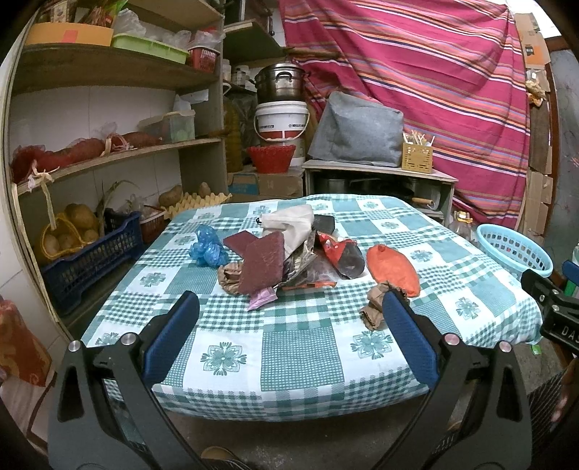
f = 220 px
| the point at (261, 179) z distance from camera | 950 millimeters |
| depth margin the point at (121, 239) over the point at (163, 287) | 156 millimeters |
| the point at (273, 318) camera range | 253 millimeters |
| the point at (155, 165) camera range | 814 millimeters |
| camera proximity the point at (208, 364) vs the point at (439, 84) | the point at (208, 364) |
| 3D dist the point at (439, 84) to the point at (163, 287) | 1616 millimeters |
